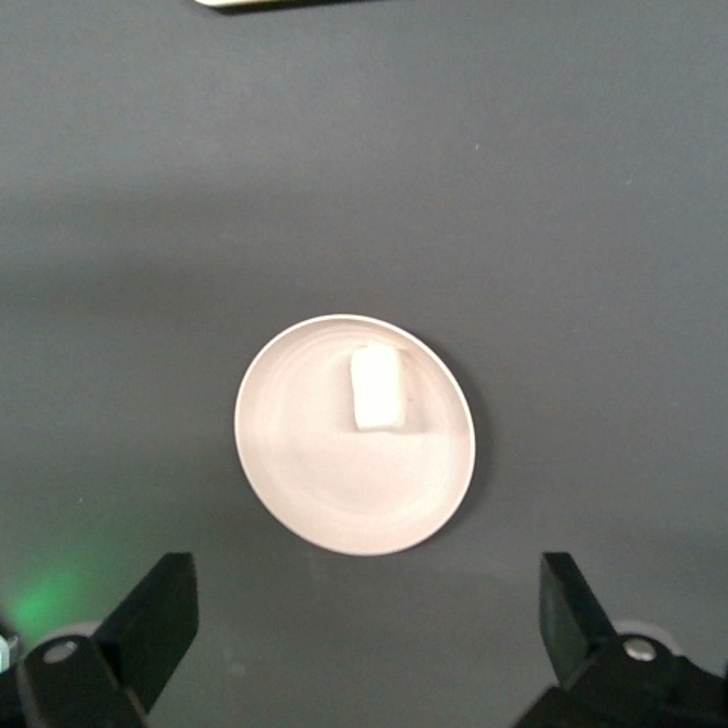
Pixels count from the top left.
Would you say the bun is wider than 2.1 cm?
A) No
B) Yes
B

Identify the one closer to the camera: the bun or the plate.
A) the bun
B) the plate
A

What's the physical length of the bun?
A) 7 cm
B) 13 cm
A

